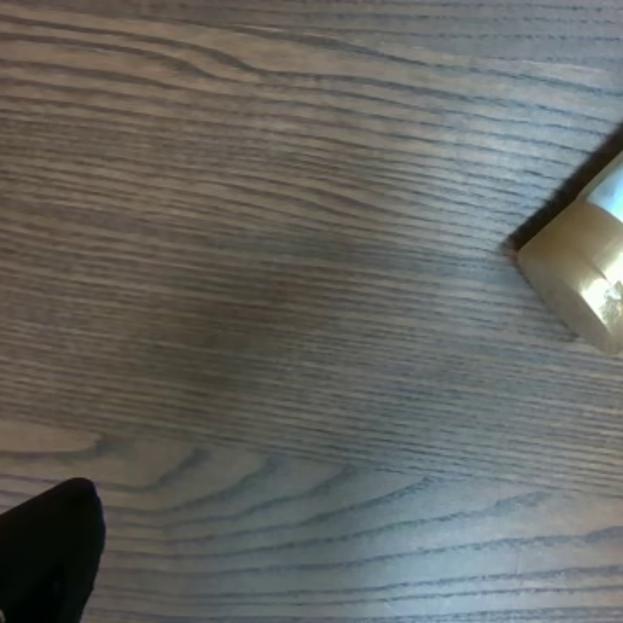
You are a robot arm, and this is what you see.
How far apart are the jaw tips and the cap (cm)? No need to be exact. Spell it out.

Eleven centimetres

